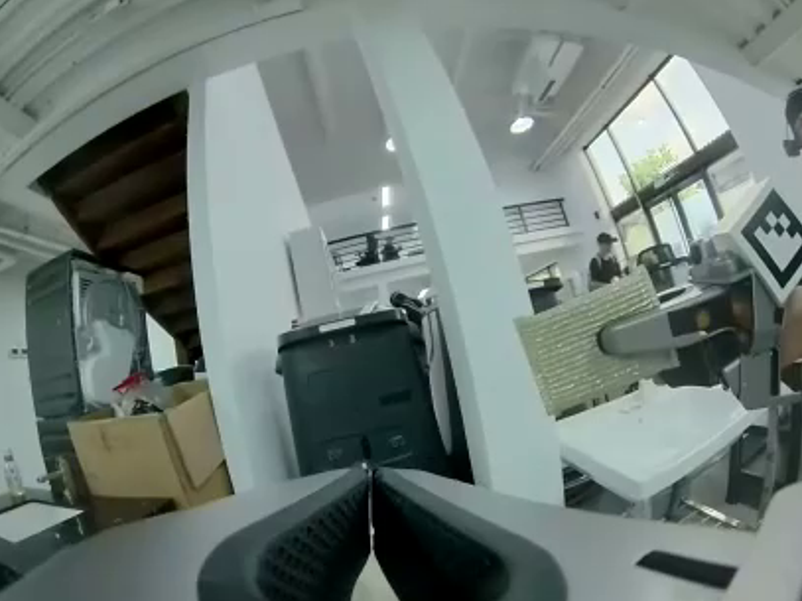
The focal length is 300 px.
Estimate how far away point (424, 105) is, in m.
0.860
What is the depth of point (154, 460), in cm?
79.0
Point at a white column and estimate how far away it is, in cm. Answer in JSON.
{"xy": [460, 280], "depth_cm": 80.2}
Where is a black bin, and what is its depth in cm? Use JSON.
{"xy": [359, 399], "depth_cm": 110.3}
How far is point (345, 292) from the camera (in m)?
6.293
